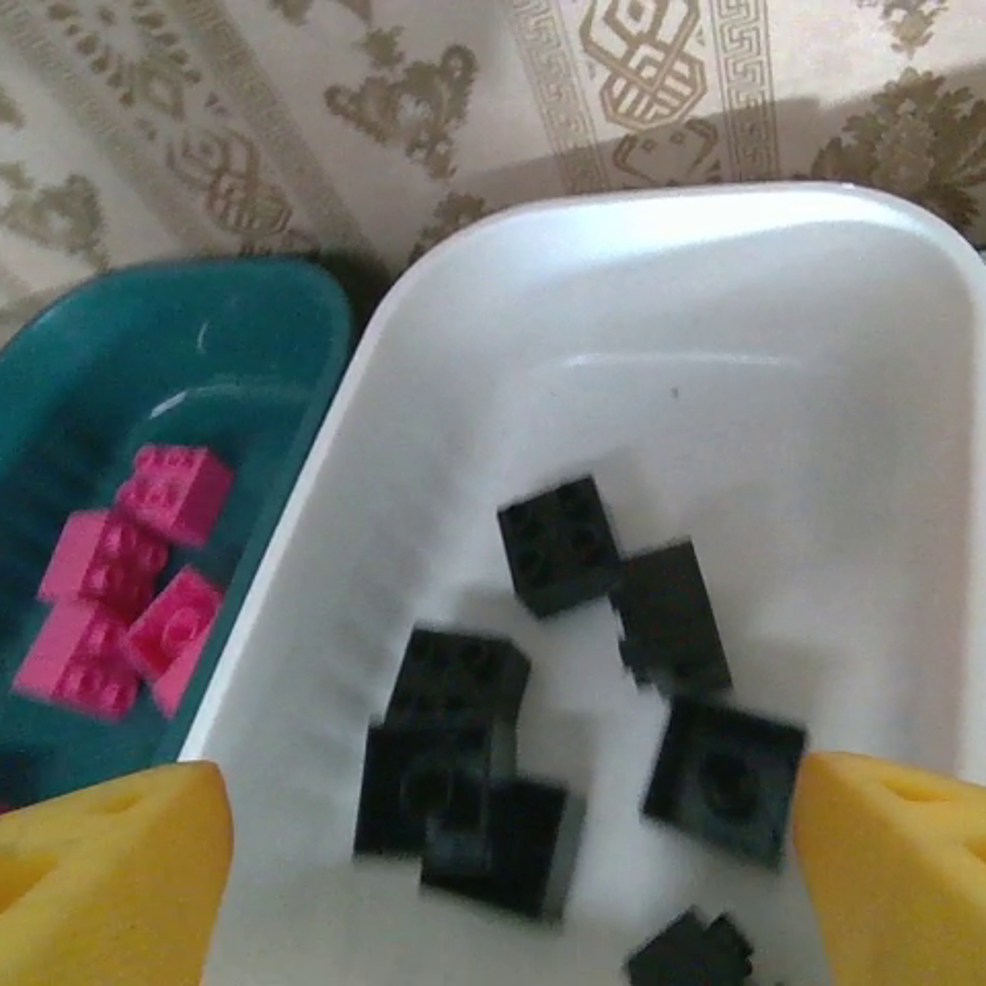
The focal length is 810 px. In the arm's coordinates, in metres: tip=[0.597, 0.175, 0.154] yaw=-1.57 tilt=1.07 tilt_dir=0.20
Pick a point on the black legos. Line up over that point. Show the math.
Black legos: at (559, 543)
Where the gripper would land: (683, 910)
Offset right in the image ~ -0.020 m
Offset up in the image ~ 0.094 m
Image right, in the arm's axes = (cos(yaw), sin(yaw)) = (cos(-1.57), sin(-1.57)) = (0.001, -1.000)
Image up, in the arm's axes = (-sin(yaw), cos(yaw)) = (1.000, 0.001)
Move = offset right * image right + offset up * image up = -0.020 * (0.001, -1.000) + 0.094 * (1.000, 0.001) = (0.094, 0.020) m
New position = tip + move = (0.597, 0.175) + (0.094, 0.020) = (0.691, 0.195) m
Length of the move = sqrt(0.094**2 + 0.020**2) = 0.096 m
Lined up before the move (within 0.02 m)? 0.096 >= 0.02, so no
